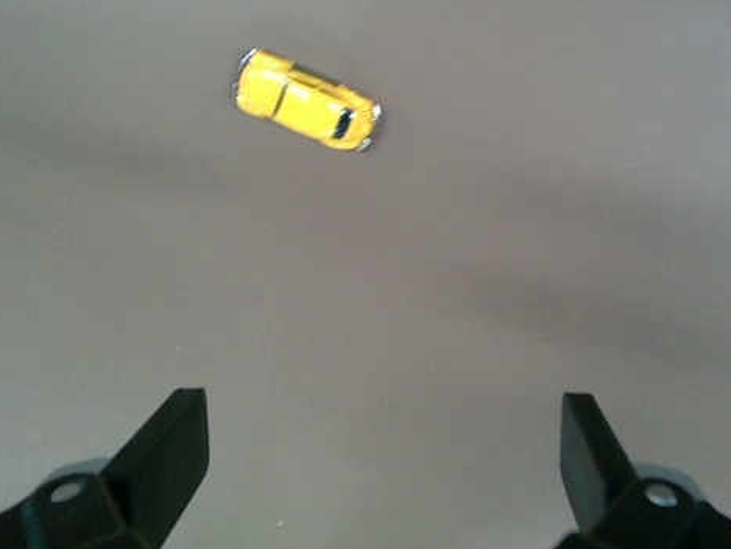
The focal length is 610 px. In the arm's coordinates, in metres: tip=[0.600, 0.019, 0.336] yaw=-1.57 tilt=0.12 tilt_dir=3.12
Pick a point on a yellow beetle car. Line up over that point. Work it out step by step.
Yellow beetle car: pixel (281, 91)
Going straight down, the gripper lands at: (413, 164)
Gap right in the image ≈ -0.096 m
Gap up in the image ≈ 0.062 m
Image right, in the arm's axes = (cos(yaw), sin(yaw)) = (cos(-1.57), sin(-1.57)) = (0.001, -1.000)
Image up, in the arm's axes = (-sin(yaw), cos(yaw)) = (1.000, 0.001)
Move = gap right · image right + gap up · image up = -0.096 · (0.001, -1.000) + 0.062 · (1.000, 0.001) = (0.062, 0.096) m
New position = tip + move = (0.600, 0.019) + (0.062, 0.096) = (0.662, 0.115) m
Length of the move = √(0.062² + 0.096²) = 0.114 m
Already lined up (within 0.02 m)? 0.114 ≥ 0.02, so no
